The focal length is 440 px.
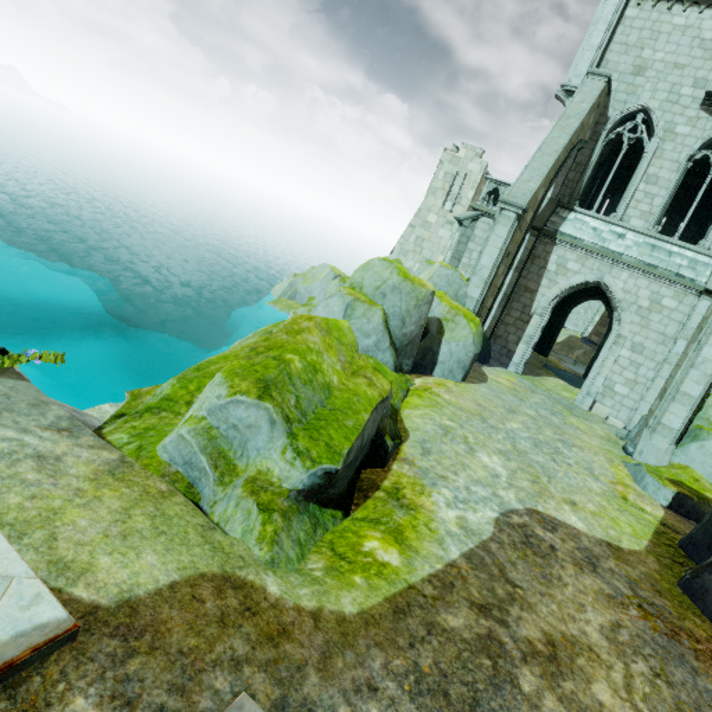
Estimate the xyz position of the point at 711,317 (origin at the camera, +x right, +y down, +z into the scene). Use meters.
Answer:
(10.06, -1.09, 11.74)

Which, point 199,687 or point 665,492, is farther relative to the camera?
point 665,492

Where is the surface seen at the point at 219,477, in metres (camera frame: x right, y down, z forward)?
(-1.47, 1.32, 5.08)

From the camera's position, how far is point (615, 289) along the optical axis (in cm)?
1625

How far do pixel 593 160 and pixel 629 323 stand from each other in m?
6.76

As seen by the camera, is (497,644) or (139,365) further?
(139,365)

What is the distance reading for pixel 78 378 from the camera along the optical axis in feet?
76.7

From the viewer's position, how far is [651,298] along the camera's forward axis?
15738 millimetres

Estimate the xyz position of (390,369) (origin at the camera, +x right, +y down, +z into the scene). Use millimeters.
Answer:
(884, 301, 10849)

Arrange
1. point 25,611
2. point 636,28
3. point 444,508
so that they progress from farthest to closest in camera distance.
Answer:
point 636,28 > point 444,508 > point 25,611

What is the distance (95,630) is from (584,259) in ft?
60.0

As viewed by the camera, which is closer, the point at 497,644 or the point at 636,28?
the point at 497,644

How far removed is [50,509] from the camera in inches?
153

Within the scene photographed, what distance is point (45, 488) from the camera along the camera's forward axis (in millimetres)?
4088

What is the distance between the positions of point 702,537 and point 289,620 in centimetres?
808

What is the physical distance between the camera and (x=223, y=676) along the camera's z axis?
10.5 feet

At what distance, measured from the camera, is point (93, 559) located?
361cm

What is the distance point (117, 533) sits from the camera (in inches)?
154

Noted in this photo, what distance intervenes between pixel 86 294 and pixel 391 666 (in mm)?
35075

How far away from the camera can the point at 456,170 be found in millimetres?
42844

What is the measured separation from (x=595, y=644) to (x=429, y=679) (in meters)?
2.40

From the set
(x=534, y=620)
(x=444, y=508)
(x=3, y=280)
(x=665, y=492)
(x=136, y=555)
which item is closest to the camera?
(x=136, y=555)

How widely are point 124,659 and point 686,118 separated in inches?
844
